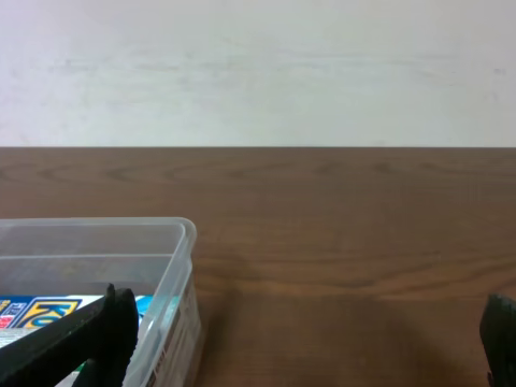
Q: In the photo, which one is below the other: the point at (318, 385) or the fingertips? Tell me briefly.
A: In the photo, the point at (318, 385) is below the fingertips.
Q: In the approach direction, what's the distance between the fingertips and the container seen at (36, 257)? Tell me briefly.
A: I'd say 6.1 in.
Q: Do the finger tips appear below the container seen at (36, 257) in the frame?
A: Yes.
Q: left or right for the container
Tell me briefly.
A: From what I can see, left.
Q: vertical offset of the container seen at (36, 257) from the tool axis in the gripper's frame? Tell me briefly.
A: Go 3.6 in down.
